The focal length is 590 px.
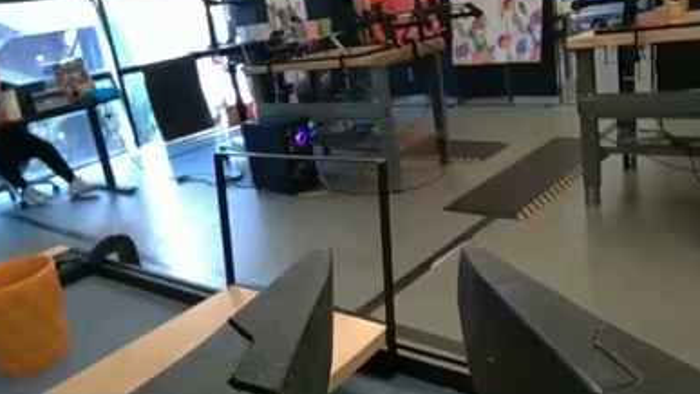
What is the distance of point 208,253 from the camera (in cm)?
262.6

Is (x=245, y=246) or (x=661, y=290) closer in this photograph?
(x=661, y=290)

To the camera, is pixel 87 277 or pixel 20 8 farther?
pixel 20 8

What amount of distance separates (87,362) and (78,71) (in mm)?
3005

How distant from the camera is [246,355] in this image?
0.067 meters

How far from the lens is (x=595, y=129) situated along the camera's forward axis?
2.829 metres

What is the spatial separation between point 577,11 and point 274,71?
5.334 feet

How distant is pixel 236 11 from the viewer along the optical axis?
348.3cm

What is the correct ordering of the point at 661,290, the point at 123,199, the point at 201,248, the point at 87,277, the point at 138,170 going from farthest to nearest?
the point at 138,170, the point at 123,199, the point at 201,248, the point at 661,290, the point at 87,277

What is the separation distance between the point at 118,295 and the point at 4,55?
3437 mm

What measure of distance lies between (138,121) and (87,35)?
0.635 metres

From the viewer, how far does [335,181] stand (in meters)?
3.559

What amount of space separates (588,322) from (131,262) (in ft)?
2.535

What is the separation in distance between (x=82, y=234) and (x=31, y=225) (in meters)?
0.434

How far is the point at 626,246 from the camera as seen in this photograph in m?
2.368

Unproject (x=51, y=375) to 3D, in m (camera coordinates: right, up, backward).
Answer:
(-0.271, -0.162, -0.535)

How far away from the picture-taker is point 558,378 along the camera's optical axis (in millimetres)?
70

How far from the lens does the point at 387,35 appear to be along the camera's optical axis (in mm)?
3371

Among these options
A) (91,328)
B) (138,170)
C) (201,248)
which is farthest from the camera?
(138,170)

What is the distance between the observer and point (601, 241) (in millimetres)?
2446

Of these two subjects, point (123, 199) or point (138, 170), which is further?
point (138, 170)

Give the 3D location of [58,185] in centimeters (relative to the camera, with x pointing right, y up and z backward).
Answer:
(-180.6, 7.4, -363.5)

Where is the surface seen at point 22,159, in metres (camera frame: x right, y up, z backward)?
(-1.849, 0.211, -3.302)
